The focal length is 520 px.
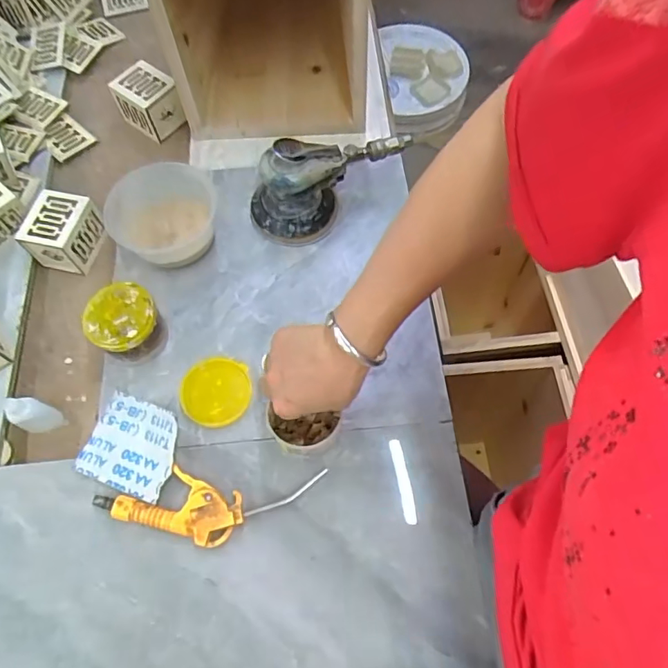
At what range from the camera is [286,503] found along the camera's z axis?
545 millimetres

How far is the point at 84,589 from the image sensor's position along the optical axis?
0.52m

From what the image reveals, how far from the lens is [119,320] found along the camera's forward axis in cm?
57.5

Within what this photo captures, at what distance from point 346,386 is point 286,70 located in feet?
1.83

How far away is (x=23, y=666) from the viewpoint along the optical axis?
0.49 m

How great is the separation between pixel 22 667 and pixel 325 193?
23.76 inches

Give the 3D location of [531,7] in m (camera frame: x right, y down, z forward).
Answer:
(0.667, -1.102, 1.769)

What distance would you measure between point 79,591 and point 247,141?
60.3 centimetres

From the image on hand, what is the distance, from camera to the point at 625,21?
0.20 m

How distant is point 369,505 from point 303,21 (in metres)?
0.61

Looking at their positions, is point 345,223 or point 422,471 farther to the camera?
point 345,223

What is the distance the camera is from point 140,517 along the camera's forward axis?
534mm

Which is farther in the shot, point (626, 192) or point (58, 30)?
point (58, 30)

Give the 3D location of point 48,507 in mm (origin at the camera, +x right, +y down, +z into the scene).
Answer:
(-302, 184, 554)

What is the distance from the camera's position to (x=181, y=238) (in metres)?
0.68

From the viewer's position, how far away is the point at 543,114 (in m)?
0.27

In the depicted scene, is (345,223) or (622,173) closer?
(622,173)

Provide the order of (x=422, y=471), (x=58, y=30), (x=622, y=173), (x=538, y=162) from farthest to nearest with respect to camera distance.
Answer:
(x=58, y=30), (x=422, y=471), (x=538, y=162), (x=622, y=173)

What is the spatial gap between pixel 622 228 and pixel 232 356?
1.508ft

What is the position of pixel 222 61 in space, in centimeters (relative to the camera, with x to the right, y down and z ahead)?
(-16.1, -39.4, 75.6)

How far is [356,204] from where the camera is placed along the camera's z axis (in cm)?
70.7

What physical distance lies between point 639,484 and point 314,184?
543 mm

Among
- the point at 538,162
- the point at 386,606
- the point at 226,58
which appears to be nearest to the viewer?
the point at 538,162
